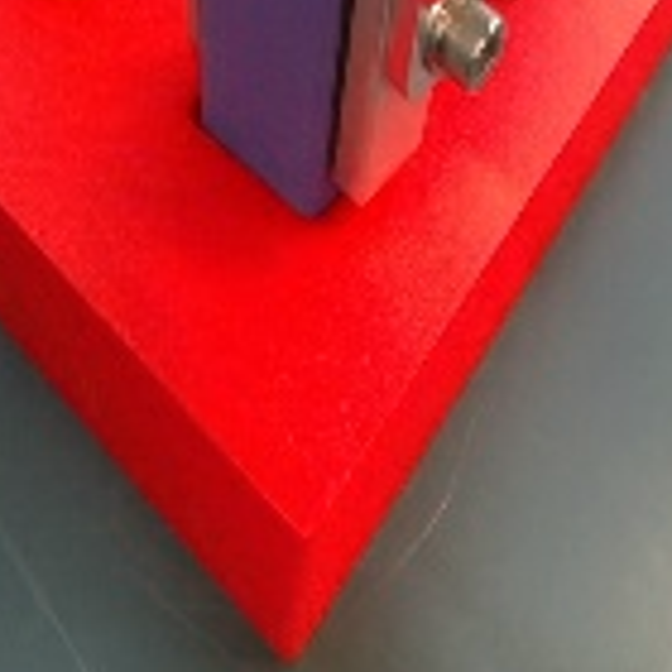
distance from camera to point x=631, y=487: 19 cm.
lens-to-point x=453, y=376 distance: 17 cm.
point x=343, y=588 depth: 17 cm.
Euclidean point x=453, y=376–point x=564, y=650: 5 cm.
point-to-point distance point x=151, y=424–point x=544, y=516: 9 cm.
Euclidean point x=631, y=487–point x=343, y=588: 7 cm.
